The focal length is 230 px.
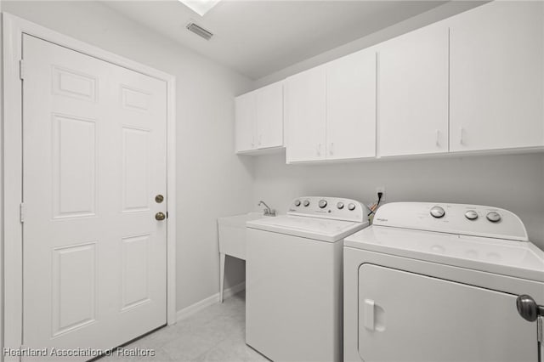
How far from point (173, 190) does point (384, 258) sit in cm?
166

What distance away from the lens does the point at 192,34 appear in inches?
75.5

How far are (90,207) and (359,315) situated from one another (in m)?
1.80

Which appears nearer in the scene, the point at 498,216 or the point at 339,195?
the point at 498,216

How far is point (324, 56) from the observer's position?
7.32 ft

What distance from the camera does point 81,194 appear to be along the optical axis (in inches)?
59.3

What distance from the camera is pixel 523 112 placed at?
1.12 metres

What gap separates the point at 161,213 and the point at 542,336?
2.19 m

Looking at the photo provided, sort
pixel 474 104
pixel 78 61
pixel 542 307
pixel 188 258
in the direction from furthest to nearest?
pixel 188 258 > pixel 78 61 > pixel 474 104 > pixel 542 307

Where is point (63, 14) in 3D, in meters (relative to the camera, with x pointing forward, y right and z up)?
(1.44, -1.30, 1.04)

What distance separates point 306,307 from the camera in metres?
1.37

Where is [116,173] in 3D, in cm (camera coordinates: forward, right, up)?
(166, -112, 5)

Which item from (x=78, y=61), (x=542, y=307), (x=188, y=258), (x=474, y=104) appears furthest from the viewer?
(x=188, y=258)

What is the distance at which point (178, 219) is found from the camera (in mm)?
2039

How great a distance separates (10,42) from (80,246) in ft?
4.01

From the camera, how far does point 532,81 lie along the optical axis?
110cm

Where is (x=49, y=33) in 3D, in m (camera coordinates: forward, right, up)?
(1.38, -1.33, 0.88)

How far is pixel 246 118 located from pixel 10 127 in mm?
1688

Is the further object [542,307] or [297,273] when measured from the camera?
[297,273]

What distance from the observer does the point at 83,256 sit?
1.52m

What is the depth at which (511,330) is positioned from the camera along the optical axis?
875mm

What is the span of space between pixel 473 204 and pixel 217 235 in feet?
6.95
